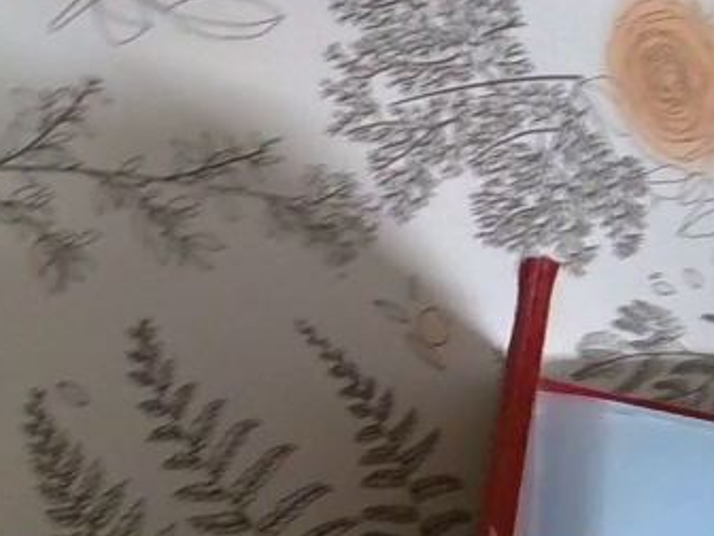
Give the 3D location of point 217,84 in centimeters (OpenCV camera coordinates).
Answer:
(-2.4, -3.2, 14.3)

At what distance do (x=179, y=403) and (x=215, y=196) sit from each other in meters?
0.04

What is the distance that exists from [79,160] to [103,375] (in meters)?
0.03

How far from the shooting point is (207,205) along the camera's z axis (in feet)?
0.46

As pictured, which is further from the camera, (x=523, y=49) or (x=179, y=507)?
(x=523, y=49)

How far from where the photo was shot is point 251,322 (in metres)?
0.14

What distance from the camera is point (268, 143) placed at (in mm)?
146

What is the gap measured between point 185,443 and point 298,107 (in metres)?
0.06

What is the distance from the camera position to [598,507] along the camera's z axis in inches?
5.79

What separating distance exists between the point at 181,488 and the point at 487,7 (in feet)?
0.37

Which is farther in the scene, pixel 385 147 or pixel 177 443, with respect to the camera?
pixel 385 147

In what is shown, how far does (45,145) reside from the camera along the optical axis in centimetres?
12.6

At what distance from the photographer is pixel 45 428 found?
0.12 metres

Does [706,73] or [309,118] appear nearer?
[309,118]

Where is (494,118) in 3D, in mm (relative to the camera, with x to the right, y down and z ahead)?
(27, -30, 173)

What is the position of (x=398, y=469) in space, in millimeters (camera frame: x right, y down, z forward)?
(7, 36, 151)

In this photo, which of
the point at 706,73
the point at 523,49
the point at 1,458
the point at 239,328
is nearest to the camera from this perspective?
the point at 1,458

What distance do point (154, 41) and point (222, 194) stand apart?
28 mm

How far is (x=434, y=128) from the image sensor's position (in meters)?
0.17

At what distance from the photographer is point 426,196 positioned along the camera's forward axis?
0.16m

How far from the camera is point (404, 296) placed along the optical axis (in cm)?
15.6

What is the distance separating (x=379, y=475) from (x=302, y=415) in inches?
0.73

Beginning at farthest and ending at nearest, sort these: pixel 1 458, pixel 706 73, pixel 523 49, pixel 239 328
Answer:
pixel 706 73
pixel 523 49
pixel 239 328
pixel 1 458
